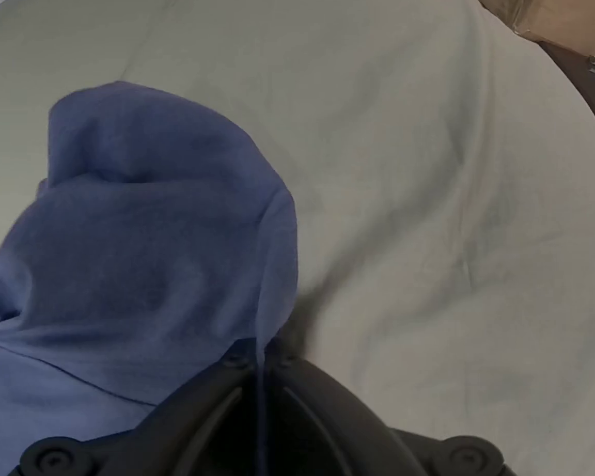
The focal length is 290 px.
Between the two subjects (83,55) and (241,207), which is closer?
(241,207)

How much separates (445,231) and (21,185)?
0.263 m

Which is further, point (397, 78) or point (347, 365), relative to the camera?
point (397, 78)

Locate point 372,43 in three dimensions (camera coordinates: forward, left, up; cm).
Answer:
(18.1, -6.0, 14.1)

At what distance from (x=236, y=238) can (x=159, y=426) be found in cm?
8.6

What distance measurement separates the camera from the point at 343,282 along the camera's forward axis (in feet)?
0.423

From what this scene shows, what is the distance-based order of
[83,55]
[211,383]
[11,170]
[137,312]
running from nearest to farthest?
[211,383]
[137,312]
[11,170]
[83,55]

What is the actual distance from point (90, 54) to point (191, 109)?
15.7 centimetres

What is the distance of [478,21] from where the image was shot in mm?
213

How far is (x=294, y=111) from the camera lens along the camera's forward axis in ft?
0.513

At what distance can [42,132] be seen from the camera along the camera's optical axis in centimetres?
15.0

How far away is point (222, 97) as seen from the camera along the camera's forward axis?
158 mm

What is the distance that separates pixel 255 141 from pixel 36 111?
0.637ft

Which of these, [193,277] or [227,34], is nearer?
[193,277]

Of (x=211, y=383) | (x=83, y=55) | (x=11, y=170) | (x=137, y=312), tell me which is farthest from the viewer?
(x=83, y=55)

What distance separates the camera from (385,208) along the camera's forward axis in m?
0.140

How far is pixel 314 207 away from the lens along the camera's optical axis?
0.456 feet

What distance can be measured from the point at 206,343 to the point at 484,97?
23.4 centimetres

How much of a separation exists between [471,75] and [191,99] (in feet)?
0.672

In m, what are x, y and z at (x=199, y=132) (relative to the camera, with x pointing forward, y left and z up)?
(0.134, 0.048, 0.052)

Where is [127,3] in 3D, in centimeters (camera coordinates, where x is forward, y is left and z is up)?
(20.7, 17.3, 25.1)

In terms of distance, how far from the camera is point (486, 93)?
173mm

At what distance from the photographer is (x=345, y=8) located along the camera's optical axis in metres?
0.198
